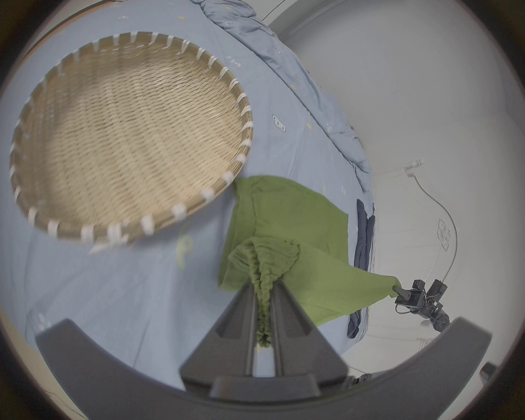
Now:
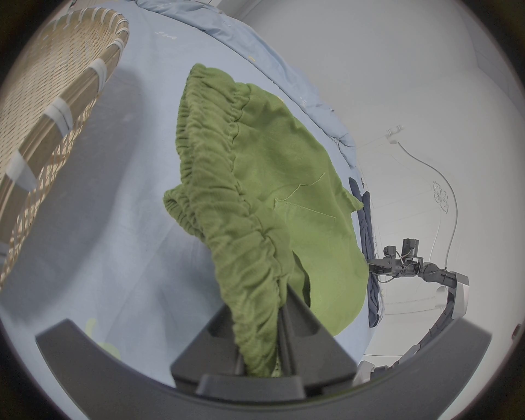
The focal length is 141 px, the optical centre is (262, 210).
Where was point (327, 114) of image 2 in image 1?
[349, 141]
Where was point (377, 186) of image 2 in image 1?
[385, 214]
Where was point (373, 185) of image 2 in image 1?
[382, 212]
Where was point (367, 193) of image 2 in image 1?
[372, 217]
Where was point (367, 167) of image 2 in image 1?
[381, 194]
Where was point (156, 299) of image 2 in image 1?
[221, 224]
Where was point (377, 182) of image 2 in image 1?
[386, 210]
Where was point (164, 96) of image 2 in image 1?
hidden
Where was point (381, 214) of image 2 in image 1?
[384, 240]
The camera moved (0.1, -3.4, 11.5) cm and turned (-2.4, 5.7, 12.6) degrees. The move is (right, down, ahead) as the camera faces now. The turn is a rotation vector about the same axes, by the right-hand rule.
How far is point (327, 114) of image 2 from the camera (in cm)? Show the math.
Same point in image 1: (349, 141)
Lens distortion: too large to triangulate
Estimated depth: about 55.1 cm
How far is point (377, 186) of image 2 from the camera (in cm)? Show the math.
Same point in image 1: (385, 214)
Lens distortion: too large to triangulate
Estimated depth: about 91.7 cm
